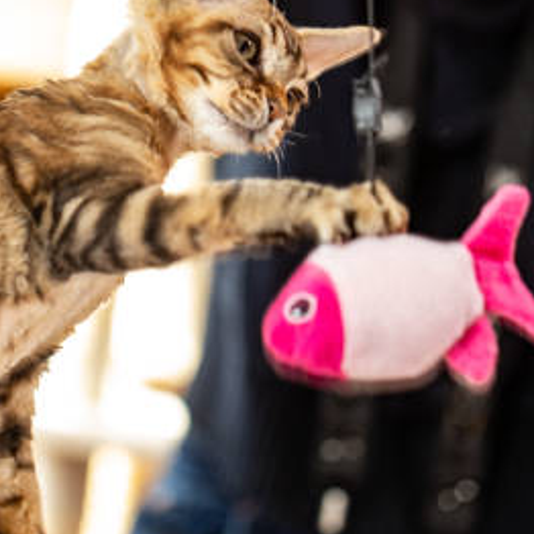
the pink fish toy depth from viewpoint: 66 cm.
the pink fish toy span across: 5 cm.
